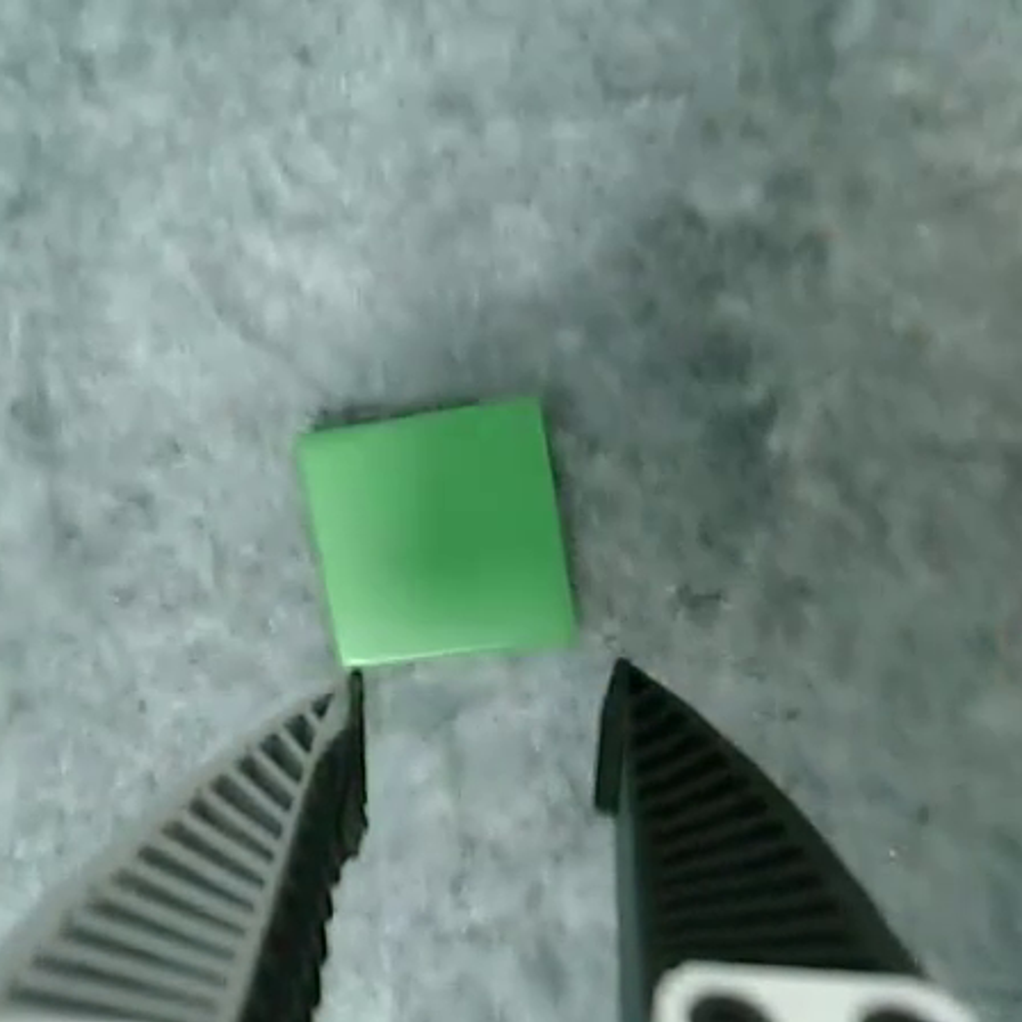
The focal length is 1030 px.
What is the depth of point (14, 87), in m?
0.147
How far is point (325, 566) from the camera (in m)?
0.147
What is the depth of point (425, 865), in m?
0.162
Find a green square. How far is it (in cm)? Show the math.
Location: (441, 528)
Edge pixels: (316, 553), (562, 519)
Apparent size = √((562 - 316)² + (553 - 519)²) = 248 px
Actual size ≈ 3.5 cm
Depth = focal length × actual size / apparent size = 1030 × 3.5 / 248 = 14.5 cm
